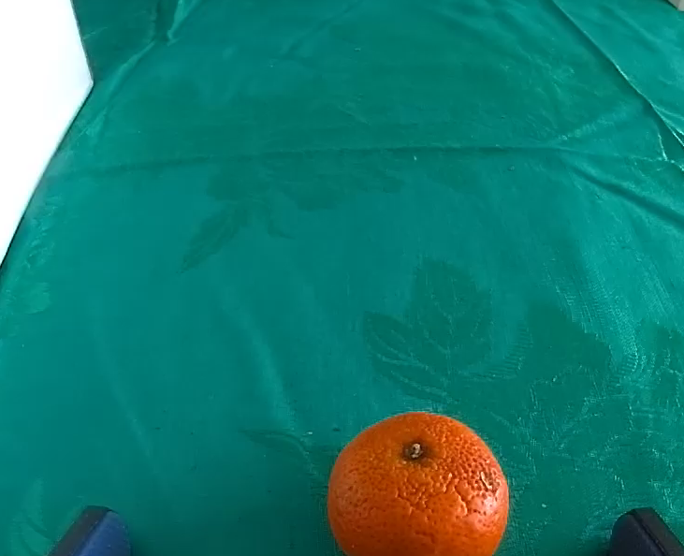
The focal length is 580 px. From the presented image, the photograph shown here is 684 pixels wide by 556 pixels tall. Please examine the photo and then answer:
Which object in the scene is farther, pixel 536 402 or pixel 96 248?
pixel 96 248

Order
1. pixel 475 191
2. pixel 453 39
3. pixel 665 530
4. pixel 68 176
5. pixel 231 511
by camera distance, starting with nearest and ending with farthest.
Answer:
pixel 665 530 → pixel 231 511 → pixel 475 191 → pixel 68 176 → pixel 453 39

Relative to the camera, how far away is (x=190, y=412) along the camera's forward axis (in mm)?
132

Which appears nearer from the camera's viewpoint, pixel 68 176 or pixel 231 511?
pixel 231 511

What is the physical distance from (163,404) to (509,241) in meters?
0.11

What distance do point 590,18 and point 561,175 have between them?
0.18 m

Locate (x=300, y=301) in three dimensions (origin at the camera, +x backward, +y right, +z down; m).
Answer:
(-0.154, -0.011, 0.006)

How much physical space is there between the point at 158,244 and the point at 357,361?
75 millimetres

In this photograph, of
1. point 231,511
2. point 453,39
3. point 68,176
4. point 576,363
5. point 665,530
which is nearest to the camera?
point 665,530

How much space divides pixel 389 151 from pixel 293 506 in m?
0.13

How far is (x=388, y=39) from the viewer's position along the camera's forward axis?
0.877 ft

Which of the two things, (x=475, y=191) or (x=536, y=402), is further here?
(x=475, y=191)

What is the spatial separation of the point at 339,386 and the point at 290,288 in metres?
0.03

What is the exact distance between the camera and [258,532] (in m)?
0.11

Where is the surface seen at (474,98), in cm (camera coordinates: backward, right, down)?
(-22.5, 5.3, -7.4)

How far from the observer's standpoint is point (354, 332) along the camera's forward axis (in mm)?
146

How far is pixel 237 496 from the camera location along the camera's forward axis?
11.7 cm

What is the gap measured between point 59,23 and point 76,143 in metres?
0.06

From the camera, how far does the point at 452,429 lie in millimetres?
102

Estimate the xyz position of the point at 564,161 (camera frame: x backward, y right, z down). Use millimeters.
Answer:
(-195, 79, -43)

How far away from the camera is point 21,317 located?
15.5 cm

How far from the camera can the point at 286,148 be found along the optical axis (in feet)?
0.67

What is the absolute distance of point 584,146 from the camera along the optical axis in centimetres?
20.2
